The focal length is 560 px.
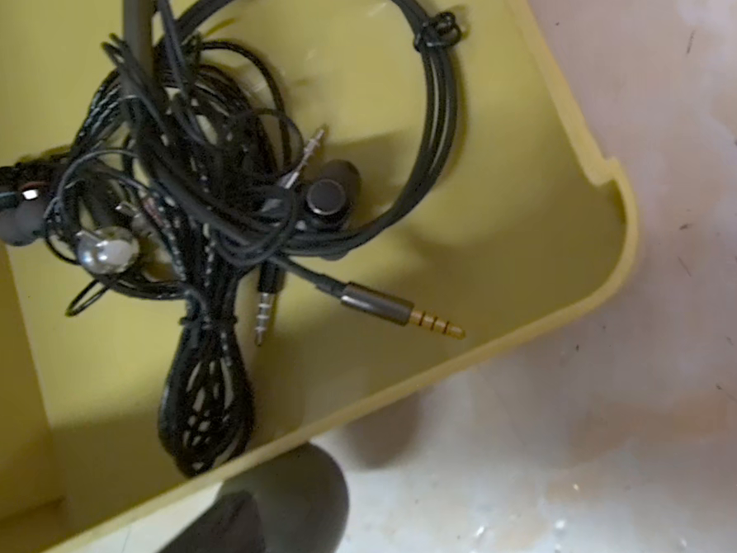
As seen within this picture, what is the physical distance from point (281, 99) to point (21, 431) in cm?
12.5

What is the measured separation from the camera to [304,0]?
0.174 meters

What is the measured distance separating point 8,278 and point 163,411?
0.093 m

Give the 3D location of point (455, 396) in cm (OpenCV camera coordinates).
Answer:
(2.4, 3.0, 15.2)

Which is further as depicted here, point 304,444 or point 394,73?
point 394,73

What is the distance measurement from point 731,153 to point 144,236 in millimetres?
173

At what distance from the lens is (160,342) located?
0.197 m

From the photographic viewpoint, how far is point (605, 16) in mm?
132

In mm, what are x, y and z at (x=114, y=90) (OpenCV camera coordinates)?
(-76, -56, 197)

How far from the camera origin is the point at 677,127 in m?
0.123

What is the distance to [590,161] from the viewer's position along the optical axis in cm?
8.0

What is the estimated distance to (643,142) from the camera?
0.417 ft

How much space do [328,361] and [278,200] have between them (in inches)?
1.75

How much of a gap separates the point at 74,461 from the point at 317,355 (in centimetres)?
9.1

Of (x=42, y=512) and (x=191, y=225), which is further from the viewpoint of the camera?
(x=42, y=512)

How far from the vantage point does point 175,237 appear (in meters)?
0.168

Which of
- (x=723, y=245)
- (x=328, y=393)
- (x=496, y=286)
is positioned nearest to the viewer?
(x=723, y=245)

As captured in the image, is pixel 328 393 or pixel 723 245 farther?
pixel 328 393

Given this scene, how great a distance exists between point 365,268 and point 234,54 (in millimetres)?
79

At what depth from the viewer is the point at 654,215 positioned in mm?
126

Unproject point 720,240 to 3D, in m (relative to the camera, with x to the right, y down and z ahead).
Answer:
(0.084, -0.007, 0.117)

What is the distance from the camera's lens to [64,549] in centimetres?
13.2

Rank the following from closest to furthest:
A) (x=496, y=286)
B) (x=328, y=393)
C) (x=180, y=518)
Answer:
(x=496, y=286), (x=328, y=393), (x=180, y=518)
